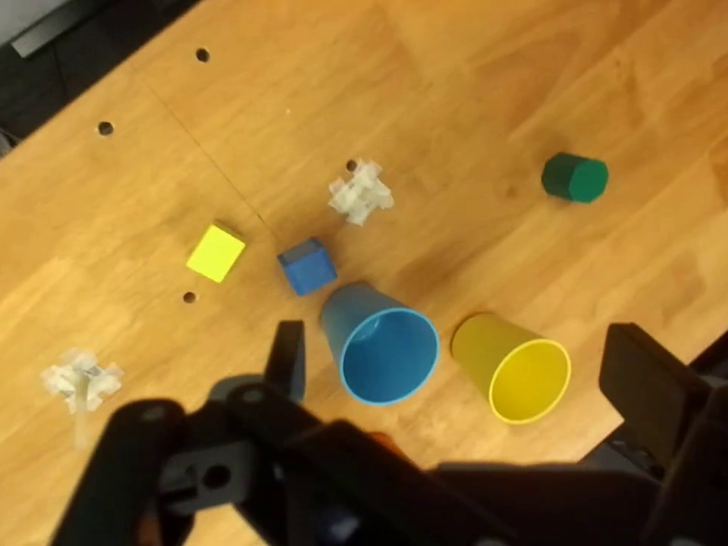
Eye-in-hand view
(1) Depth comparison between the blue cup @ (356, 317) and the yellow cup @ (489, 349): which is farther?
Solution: The yellow cup.
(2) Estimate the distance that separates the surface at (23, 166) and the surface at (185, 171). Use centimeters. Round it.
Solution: Roughly 10 centimeters.
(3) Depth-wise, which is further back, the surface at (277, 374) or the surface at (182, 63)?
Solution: The surface at (182, 63).
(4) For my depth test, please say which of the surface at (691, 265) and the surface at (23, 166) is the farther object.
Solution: The surface at (691, 265).
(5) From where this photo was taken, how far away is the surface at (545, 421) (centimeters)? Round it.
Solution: Roughly 60 centimeters.
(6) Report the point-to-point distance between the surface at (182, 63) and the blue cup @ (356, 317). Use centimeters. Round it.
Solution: Roughly 21 centimeters.
